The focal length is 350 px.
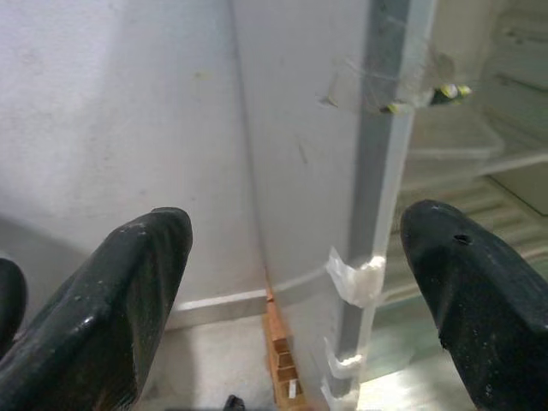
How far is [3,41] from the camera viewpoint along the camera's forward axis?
500 mm

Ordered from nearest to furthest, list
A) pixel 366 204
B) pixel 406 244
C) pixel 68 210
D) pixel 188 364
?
pixel 406 244, pixel 366 204, pixel 68 210, pixel 188 364

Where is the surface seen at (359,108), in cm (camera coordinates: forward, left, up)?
(17.1, -3.9, 4.8)

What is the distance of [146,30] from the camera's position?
0.522m

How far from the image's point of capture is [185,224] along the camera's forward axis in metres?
0.097

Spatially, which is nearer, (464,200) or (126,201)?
(464,200)

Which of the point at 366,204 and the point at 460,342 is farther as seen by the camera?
the point at 366,204

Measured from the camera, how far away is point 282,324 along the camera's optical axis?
69.0 cm

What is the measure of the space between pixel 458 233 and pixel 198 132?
0.604 meters

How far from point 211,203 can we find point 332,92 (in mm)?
565

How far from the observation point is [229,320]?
951 millimetres

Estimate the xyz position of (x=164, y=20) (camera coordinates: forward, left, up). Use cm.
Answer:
(51.9, 17.2, 27.9)

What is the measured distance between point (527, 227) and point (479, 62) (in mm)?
270

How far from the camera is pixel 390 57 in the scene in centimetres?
15.2

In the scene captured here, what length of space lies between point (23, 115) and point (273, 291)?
0.551m

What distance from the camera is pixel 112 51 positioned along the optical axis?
0.532 metres

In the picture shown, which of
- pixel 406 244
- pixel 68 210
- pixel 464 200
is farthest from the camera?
pixel 68 210

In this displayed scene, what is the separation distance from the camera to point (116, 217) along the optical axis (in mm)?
710

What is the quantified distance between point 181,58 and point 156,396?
742 millimetres

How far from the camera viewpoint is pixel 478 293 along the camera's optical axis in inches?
2.62

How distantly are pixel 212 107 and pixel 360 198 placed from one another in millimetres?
472

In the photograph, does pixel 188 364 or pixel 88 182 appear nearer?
pixel 88 182

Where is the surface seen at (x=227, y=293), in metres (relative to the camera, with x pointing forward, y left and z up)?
(0.909, 0.135, -0.228)
